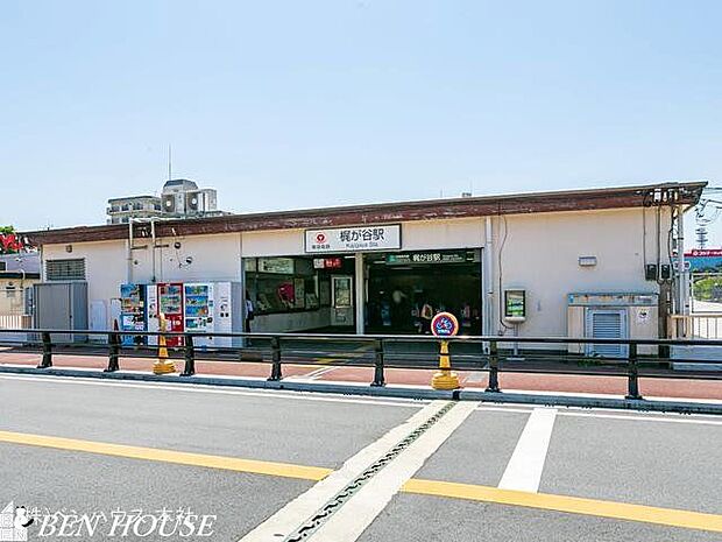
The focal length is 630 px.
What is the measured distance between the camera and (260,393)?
1118 centimetres

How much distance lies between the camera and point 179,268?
1972 centimetres

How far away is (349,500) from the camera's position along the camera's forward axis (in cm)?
543

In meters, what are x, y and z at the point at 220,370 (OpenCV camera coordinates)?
(-3.06, 2.16, 13.80)

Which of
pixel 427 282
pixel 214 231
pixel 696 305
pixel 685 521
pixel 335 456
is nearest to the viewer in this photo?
pixel 685 521

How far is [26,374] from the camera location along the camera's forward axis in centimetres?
1422

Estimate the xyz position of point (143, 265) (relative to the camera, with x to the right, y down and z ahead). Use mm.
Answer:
(-6956, -186, 20250)

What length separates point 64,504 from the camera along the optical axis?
5.40m

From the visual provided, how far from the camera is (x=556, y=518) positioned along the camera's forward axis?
502 cm

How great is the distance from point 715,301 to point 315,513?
118 ft

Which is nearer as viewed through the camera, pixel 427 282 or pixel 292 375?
pixel 292 375

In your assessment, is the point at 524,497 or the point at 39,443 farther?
the point at 39,443

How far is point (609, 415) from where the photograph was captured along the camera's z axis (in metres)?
8.93

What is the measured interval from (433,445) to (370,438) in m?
0.82

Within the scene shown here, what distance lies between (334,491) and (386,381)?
6.05 meters

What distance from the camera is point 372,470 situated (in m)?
6.30

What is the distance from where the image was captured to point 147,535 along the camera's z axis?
4.75 metres

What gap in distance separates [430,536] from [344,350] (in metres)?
13.2

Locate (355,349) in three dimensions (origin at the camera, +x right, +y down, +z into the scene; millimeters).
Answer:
(-147, 2183, 17688)

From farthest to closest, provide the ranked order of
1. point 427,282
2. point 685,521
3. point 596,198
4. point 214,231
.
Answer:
point 427,282 → point 214,231 → point 596,198 → point 685,521

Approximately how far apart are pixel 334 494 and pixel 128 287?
15110 mm

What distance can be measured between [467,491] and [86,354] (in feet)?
47.6

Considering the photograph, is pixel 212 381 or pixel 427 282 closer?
pixel 212 381
